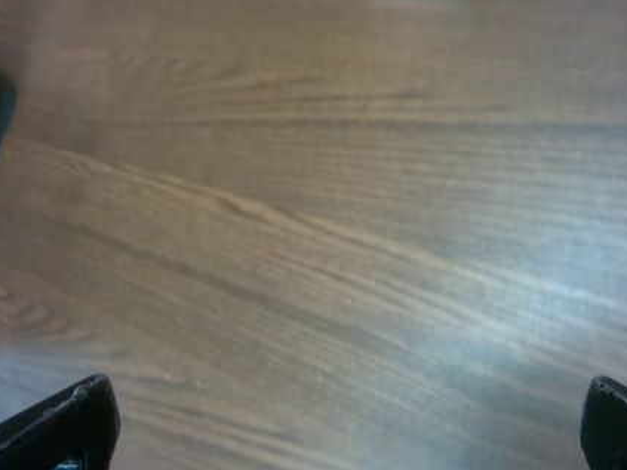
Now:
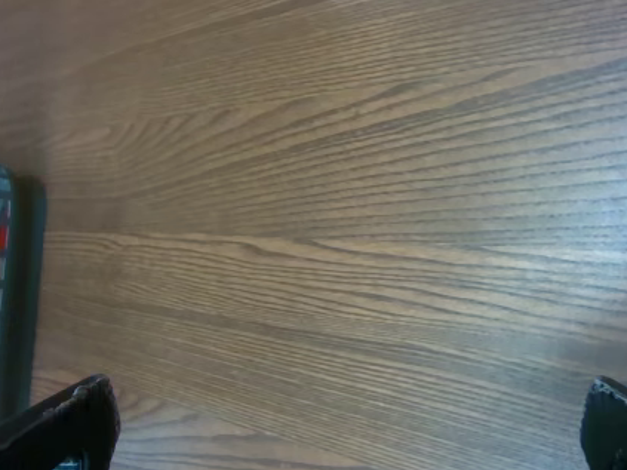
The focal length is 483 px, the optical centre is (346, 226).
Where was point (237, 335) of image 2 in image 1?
[191, 285]
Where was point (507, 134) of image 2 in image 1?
[498, 162]
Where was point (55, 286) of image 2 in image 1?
[3, 193]
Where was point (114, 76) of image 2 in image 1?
[127, 2]
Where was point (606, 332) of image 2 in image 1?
[540, 355]
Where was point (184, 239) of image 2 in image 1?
[160, 179]
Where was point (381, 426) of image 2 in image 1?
[314, 399]
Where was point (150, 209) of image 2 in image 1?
[131, 142]
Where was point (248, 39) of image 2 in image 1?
[277, 8]
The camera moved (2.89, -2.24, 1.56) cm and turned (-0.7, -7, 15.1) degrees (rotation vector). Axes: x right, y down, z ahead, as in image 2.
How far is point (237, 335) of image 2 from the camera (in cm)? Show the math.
Match in image 1: (191, 285)
Lens distortion: small
With the camera's turn undone = (191, 285) rotated by (0.7, 7, -15.1) degrees = (273, 307)
Parallax in x = 273 - 237 = 36 px
Pixels from centre = 273 - 346 = -73 px
Depth = (focal length × move right - pixels from centre × move ahead) / parallax = (483 × 2.89 - (-73) × 1.56) / 36 = (1395.87 - (-113.88)) / 36 = 1509.75 / 36 = 41.9 cm
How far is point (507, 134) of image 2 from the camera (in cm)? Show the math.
Match in image 1: (498, 162)
Lens distortion: small
With the camera's turn undone = (498, 162) rotated by (0.7, 7, -15.1) degrees = (541, 106)
Parallax in x = 541 - 507 = 34 px
Pixels from centre = 541 - 346 = 195 px
Depth = (focal length × move right - pixels from centre × move ahead) / parallax = (483 × 2.89 - 195 × 1.56) / 34 = (1395.87 - 304.2) / 34 = 1091.67 / 34 = 32.1 cm
